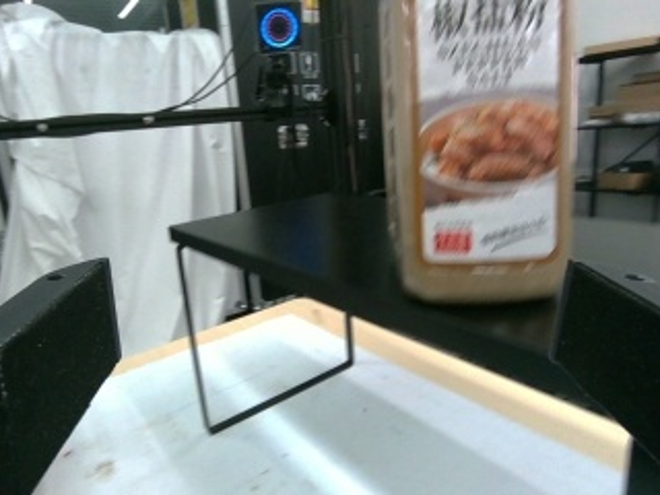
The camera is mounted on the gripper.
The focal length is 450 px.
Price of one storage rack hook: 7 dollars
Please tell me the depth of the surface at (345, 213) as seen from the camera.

Approximately 417 millimeters.

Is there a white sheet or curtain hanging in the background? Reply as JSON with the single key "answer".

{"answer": "yes"}

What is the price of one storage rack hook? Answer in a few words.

7 dollars

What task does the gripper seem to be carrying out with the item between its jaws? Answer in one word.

Grasping

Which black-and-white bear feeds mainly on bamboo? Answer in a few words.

The giant panda

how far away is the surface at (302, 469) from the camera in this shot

That's 401 millimeters.

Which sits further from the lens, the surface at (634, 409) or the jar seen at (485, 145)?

I'd go with the jar seen at (485, 145).

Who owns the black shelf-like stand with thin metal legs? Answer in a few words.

Can't tell from the photo

